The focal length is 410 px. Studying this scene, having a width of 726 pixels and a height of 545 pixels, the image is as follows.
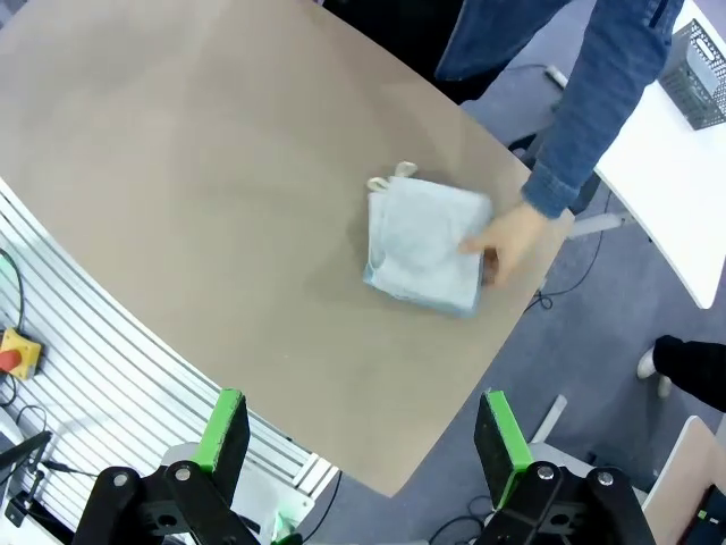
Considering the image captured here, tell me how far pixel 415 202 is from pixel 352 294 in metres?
0.164

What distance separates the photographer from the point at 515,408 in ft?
5.428

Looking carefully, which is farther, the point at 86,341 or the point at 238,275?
the point at 86,341

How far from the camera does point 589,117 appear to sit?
42.5 centimetres

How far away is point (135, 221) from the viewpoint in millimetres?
548

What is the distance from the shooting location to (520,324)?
5.508 feet

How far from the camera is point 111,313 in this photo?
2.154 ft

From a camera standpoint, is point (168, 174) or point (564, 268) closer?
point (168, 174)

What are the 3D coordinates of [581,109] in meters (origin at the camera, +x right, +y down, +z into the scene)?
(0.268, -0.211, 0.427)

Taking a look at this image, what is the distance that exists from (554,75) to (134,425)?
87.45 inches

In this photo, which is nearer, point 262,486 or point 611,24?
point 611,24

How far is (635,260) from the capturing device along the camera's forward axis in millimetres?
1837

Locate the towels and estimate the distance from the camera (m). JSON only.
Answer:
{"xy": [424, 243], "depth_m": 0.579}

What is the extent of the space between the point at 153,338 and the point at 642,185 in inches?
42.09

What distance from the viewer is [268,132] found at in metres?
0.596

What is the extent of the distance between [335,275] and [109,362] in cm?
46.3

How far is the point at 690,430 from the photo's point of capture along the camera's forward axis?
0.887m

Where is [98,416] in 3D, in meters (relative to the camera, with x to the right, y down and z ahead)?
(-0.509, 0.259, 0.638)
